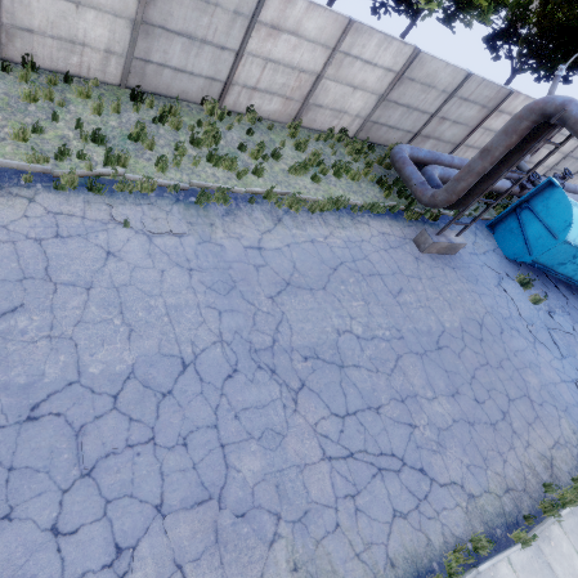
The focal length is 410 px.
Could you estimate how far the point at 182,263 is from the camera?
8.34 m

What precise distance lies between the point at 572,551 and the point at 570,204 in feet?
33.5

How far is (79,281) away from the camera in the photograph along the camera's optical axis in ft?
23.0

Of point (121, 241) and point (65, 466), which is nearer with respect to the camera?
point (65, 466)

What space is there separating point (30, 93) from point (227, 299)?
6.43 metres

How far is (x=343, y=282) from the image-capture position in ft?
34.4

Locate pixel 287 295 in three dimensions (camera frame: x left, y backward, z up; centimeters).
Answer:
(5, -928, -12)

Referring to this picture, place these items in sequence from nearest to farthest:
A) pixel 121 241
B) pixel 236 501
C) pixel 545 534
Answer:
pixel 236 501 < pixel 121 241 < pixel 545 534

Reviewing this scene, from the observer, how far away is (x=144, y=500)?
5.72 meters

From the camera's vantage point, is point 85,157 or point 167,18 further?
point 167,18

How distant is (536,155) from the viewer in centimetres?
2185

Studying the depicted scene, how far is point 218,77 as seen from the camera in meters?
11.6

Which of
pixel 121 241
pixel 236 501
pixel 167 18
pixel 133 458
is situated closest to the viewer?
pixel 133 458

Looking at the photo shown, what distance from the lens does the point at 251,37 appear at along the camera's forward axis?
11.0m

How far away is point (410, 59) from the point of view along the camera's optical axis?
44.5 feet

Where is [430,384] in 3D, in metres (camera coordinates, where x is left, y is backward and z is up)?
(-3.23, -9.86, -2.15)

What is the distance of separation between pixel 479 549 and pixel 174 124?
1146 cm

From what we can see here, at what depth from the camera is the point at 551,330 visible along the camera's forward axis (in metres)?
14.2

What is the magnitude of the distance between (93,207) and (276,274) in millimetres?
4146

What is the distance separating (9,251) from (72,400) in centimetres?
286

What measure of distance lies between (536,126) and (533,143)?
17.9 inches

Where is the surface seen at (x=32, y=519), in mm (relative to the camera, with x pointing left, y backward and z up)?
(3117, -5016, -2779)

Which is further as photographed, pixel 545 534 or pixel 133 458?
pixel 545 534
